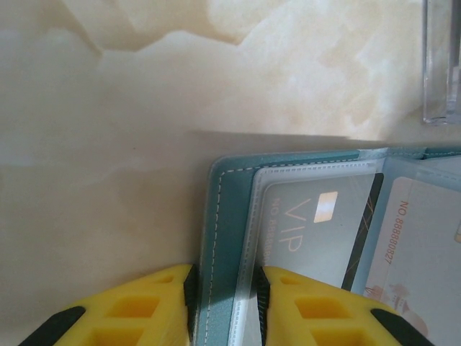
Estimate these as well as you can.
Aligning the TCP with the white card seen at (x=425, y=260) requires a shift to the right.
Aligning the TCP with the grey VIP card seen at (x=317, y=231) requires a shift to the right.
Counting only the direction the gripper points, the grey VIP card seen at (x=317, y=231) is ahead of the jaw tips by 11 mm.
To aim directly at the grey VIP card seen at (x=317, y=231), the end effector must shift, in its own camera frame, up.
